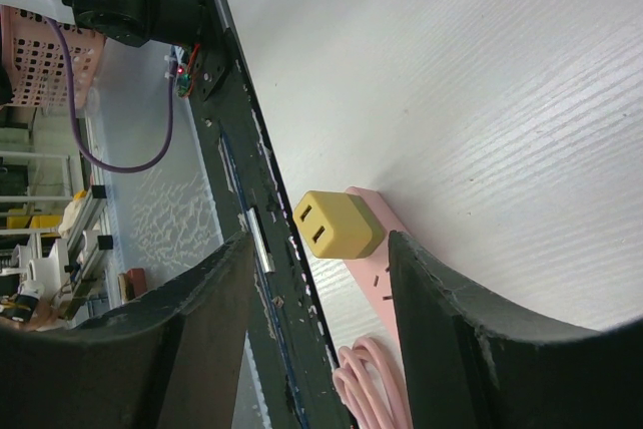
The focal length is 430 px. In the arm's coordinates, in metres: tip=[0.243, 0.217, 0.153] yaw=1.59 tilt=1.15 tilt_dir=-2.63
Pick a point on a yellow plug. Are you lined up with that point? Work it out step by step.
Yellow plug: pixel (340, 228)
Spot straight below the gripper: (507, 227)
Error right in the image ≈ -0.072 m
Error up in the image ≈ -0.001 m
Image right, in the arm's axes = (cos(yaw), sin(yaw)) = (cos(1.59), sin(1.59)) = (-0.019, 1.000)
Image up, in the arm's axes = (-sin(yaw), cos(yaw)) = (-1.000, -0.019)
Move = error right × image right + error up × image up = -0.072 × (-0.019, 1.000) + (-0.001) × (-1.000, -0.019) = (0.002, -0.072) m
New position = tip + move = (0.243, 0.217) + (0.002, -0.072) = (0.245, 0.145) m
Length of the move = √(0.002² + (-0.072)²) = 0.072 m
Lined up (within 0.02 m)? 0.072 ≥ 0.02, so no
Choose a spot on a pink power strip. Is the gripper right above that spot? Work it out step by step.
Pink power strip: pixel (369, 269)
Spot straight below the gripper: (507, 227)
Error right in the image ≈ -0.082 m
Error up in the image ≈ -0.029 m
Image right, in the arm's axes = (cos(yaw), sin(yaw)) = (cos(1.59), sin(1.59)) = (-0.019, 1.000)
Image up, in the arm's axes = (-sin(yaw), cos(yaw)) = (-1.000, -0.019)
Move = error right × image right + error up × image up = -0.082 × (-0.019, 1.000) + (-0.029) × (-1.000, -0.019) = (0.031, -0.081) m
New position = tip + move = (0.243, 0.217) + (0.031, -0.081) = (0.274, 0.136) m
Length of the move = √(0.031² + (-0.081)²) = 0.087 m
Lined up (within 0.02 m)? 0.087 ≥ 0.02, so no
